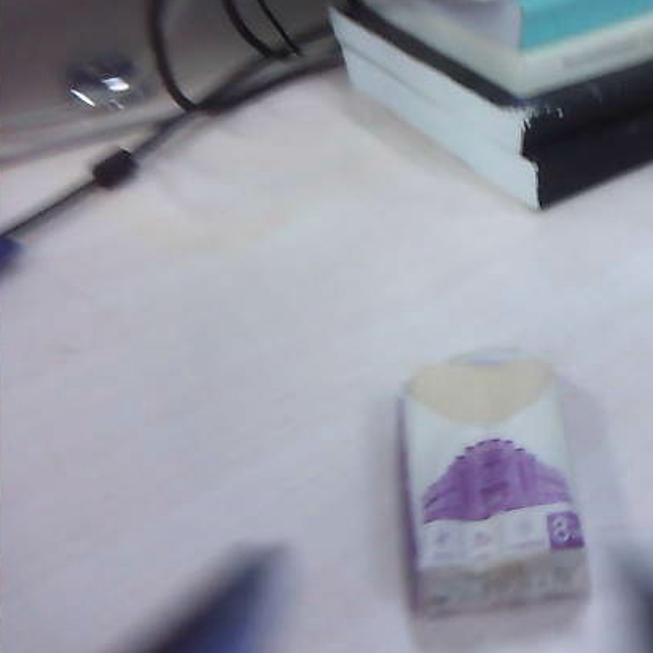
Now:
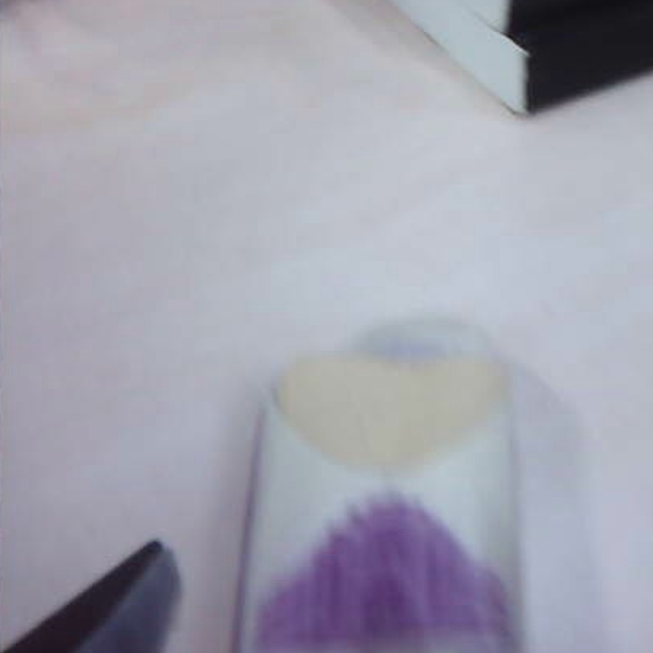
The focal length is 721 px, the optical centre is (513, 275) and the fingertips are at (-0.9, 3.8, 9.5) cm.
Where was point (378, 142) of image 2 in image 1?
[436, 238]
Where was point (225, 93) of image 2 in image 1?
[320, 212]
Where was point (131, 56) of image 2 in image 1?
[248, 193]
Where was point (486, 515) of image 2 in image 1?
[549, 440]
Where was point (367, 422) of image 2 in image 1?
[469, 398]
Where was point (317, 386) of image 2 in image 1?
[435, 381]
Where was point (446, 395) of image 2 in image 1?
[516, 379]
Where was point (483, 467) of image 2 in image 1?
[543, 415]
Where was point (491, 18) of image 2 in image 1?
[510, 146]
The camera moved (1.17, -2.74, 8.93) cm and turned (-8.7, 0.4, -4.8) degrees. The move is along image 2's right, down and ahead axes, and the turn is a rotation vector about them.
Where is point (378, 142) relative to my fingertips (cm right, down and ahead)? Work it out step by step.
Same point in image 1: (436, 238)
Lens distortion: small
With the camera's turn undone = (436, 238) rotated by (8.7, -0.4, 4.8) degrees = (437, 120)
Disparity in x = 437 − 378 = 59 px
Pixels from centre = 437 − 513 = -76 px
Depth = (focal length × move right − pixels from centre × move ahead) / disparity = (721 × 1.17 − (-76) × 8.93) / 59 = (843.57 − (-678.68)) / 59 = 1522.25 / 59 = 25.8 cm
Right of the camera = (x − centre x) × depth / focal length = (378 − 513) × 25.8 / 721 = -4.8 cm
Down from the camera = (y − centre y) × depth / focal length = (142 − 275) × 25.8 / 721 = -4.8 cm
Offset = (right, down, depth) − fingertips = (-4.8, -4.8, 25.8) − (-0.9, 3.8, 9.5) = (-3.9, -8.6, 16.3) cm
If I closed now, would that point be between the fingertips? no
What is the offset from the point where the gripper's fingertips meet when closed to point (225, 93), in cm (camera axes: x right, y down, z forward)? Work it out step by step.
Same point in image 1: (320, 212)
Lens distortion: small
With the camera's turn undone = (320, 212) rotated by (8.7, -0.4, 4.8) degrees = (320, 82)
Disparity in x = 320 − 225 = 95 px
Pixels from centre = 320 − 513 = -193 px
Depth = (focal length × move right − pixels from centre × move ahead) / disparity = (721 × 1.17 − (-193) × 8.93) / 95 = (843.57 − (-1723.49)) / 95 = 2567.06 / 95 = 27.0 cm
Right of the camera = (x − centre x) × depth / focal length = (225 − 513) × 27.0 / 721 = -10.8 cm
Down from the camera = (y − centre y) × depth / focal length = (93 − 275) × 27.0 / 721 = -6.8 cm
Offset = (right, down, depth) − fingertips = (-10.8, -6.8, 27.0) − (-0.9, 3.8, 9.5) = (-9.9, -10.6, 17.5) cm
If I closed now, would that point be between the fingertips? no
